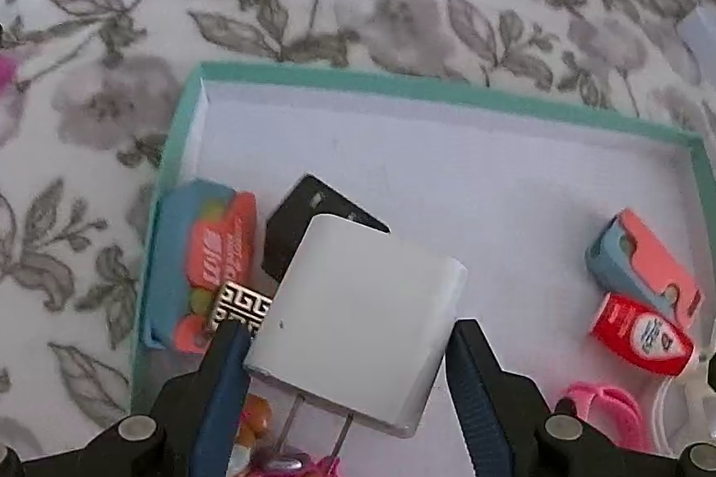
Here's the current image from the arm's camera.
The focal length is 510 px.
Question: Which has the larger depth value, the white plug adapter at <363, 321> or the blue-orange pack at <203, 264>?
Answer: the blue-orange pack

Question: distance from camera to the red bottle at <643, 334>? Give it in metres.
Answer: 0.197 m

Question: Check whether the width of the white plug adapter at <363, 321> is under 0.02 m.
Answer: no

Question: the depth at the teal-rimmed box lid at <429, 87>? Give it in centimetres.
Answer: 23.5 cm

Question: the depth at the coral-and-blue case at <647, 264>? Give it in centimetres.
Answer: 22.0 cm

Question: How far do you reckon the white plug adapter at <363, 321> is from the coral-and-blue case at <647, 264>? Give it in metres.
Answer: 0.185 m

